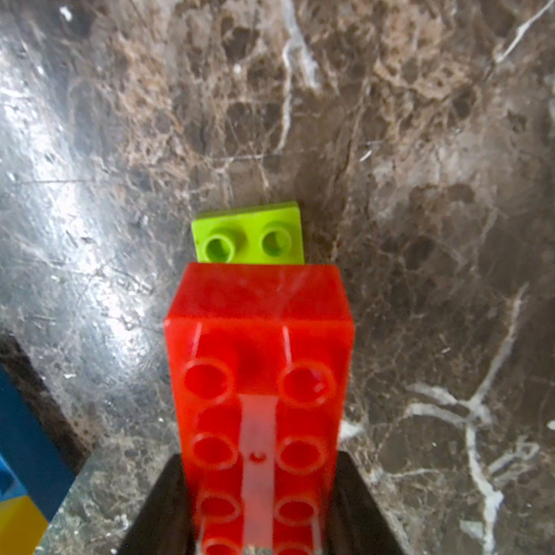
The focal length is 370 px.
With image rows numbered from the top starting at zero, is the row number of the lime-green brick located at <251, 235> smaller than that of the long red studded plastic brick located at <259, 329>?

Yes

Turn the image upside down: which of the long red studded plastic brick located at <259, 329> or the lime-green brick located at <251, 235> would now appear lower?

The lime-green brick

